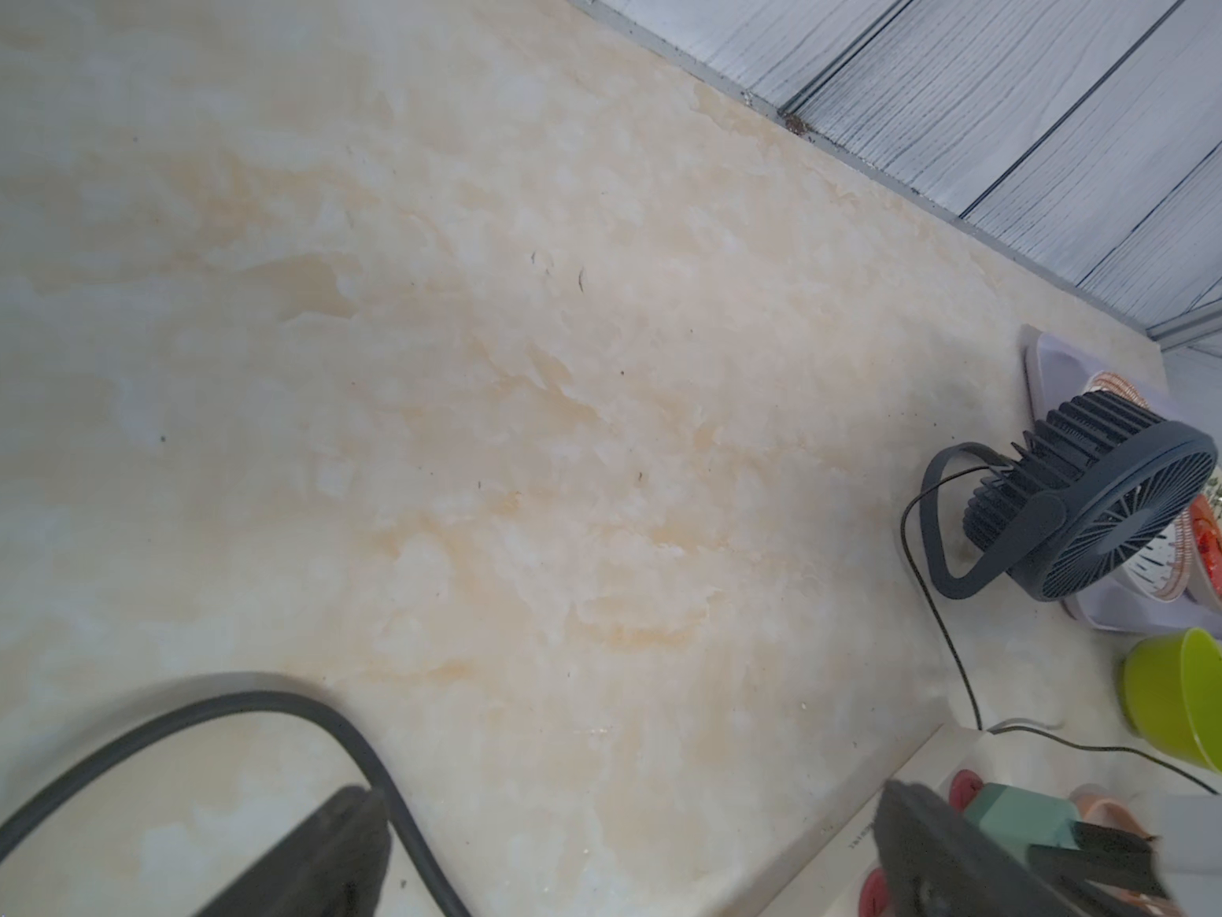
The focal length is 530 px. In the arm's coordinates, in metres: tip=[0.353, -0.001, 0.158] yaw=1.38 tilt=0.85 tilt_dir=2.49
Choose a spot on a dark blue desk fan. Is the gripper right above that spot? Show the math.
Dark blue desk fan: pixel (1094, 508)
Where the gripper would land: (453, 713)
Gap right in the picture ≈ 0.327 m
Gap up in the picture ≈ 0.096 m
Picture right, in the arm's axes = (cos(yaw), sin(yaw)) = (cos(1.38), sin(1.38)) = (0.190, 0.982)
Picture up, in the arm's axes = (-sin(yaw), cos(yaw)) = (-0.982, 0.190)
Move = gap right × picture right + gap up × picture up = 0.327 × (0.190, 0.982) + 0.096 × (-0.982, 0.190) = (-0.032, 0.339) m
Goal = tip + move = (0.353, -0.001) + (-0.032, 0.339) = (0.321, 0.338) m
Distance to move = √((-0.032)² + 0.339²) = 0.341 m
Lined up (within 0.02 m)? 0.341 ≥ 0.02, so no
